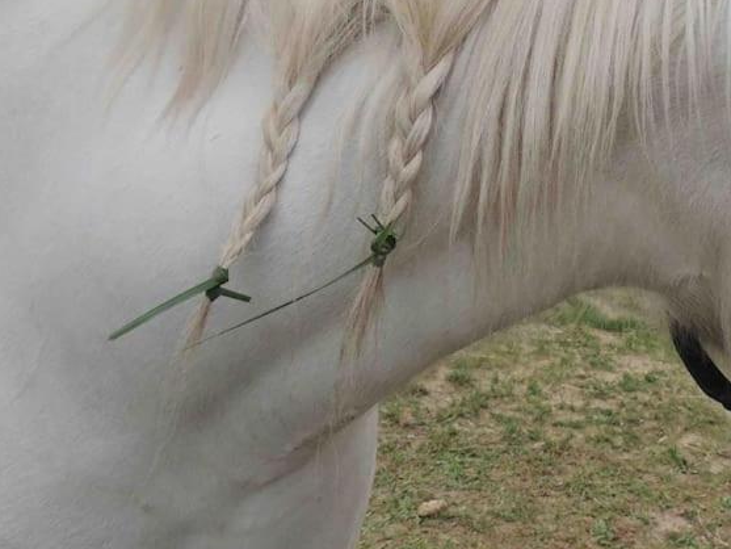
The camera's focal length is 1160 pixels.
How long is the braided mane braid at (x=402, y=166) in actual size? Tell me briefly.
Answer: close to 0.245 m
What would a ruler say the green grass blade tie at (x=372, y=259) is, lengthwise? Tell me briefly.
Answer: Around 0.173 m, longest side.
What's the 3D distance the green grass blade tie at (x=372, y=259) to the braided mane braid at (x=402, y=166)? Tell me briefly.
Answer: About 0.080 m, straight-line.
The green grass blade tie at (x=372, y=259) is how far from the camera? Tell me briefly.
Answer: That's 0.914 m.
